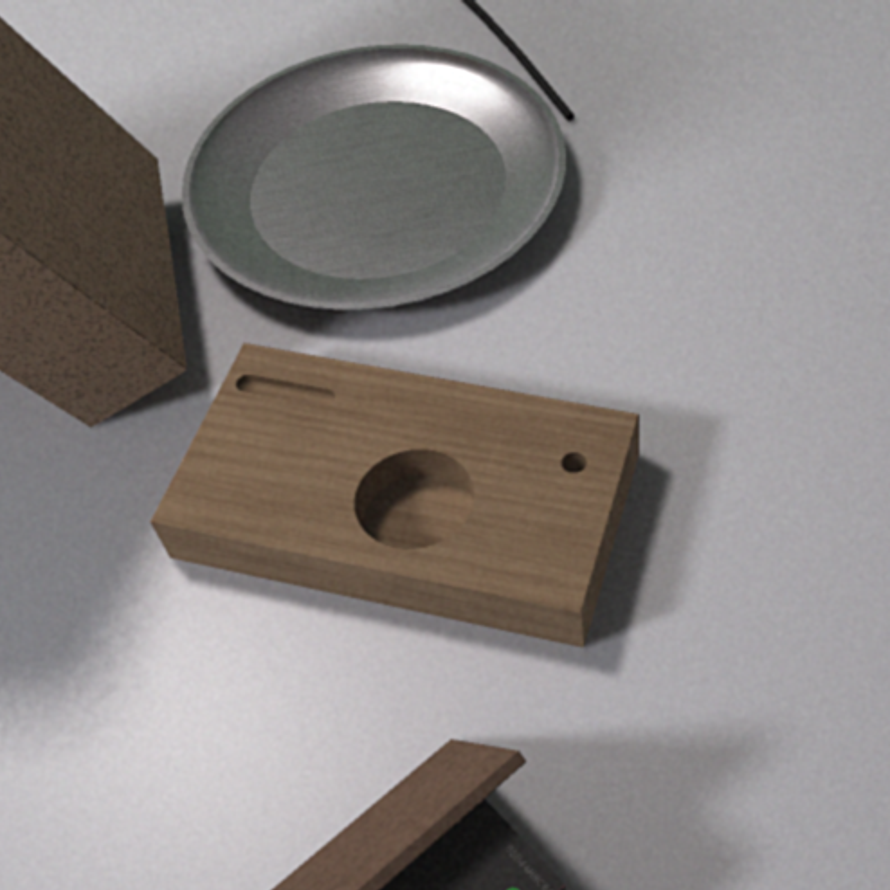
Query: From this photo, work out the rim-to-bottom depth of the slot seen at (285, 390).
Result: Approx. 4 mm
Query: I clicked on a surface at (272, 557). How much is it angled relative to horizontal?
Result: Approx. 90°
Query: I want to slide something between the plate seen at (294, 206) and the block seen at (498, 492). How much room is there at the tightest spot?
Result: Approx. 32 mm
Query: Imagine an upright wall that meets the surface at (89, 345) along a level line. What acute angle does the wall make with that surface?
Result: Approx. 0°
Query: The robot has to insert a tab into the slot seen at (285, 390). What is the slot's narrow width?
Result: Approx. 9 mm
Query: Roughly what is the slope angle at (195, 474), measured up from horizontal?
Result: Approx. 0°
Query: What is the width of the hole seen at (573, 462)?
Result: Approx. 9 mm
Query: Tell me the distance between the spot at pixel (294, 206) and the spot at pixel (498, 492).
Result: Approx. 201 mm
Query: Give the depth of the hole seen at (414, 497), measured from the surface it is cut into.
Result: Approx. 16 mm
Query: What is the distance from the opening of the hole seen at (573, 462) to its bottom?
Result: Approx. 11 mm
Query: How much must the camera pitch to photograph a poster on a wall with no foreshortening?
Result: Approx. 53°
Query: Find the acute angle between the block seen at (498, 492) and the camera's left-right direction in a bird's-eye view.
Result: Approx. 18°
